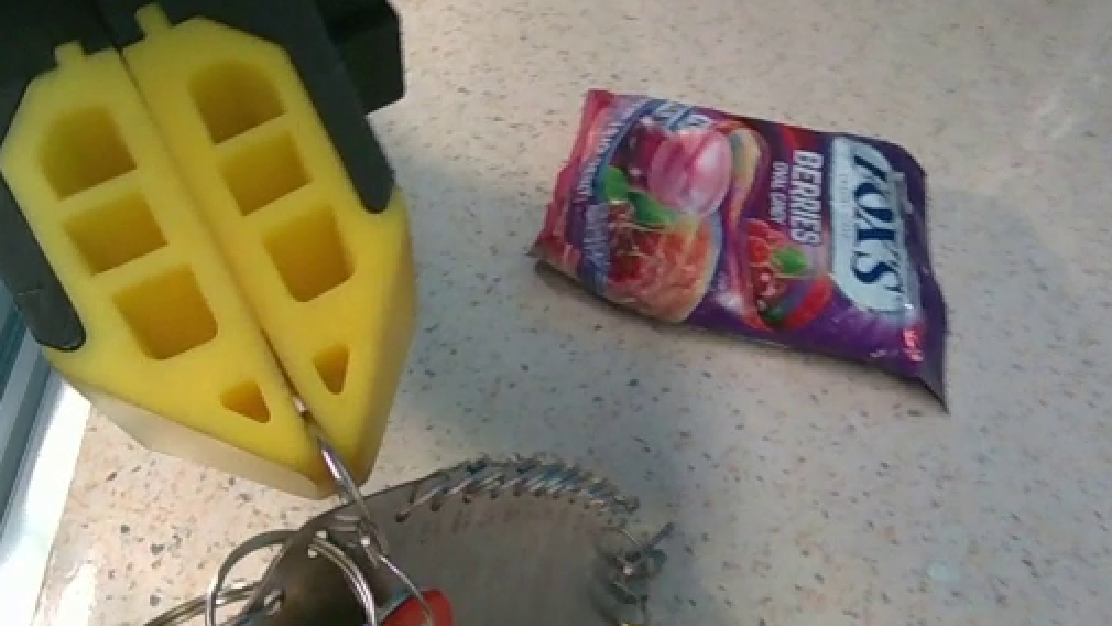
If the candy packet seen at (762,230) were pushed a little toward the right edge of the frame, would it get farther from the centre?
a) yes b) no
=> a)
Which half of a non-mirrored copy of this photo contains the candy packet seen at (762,230), left or right?
a) right b) left
=> a)
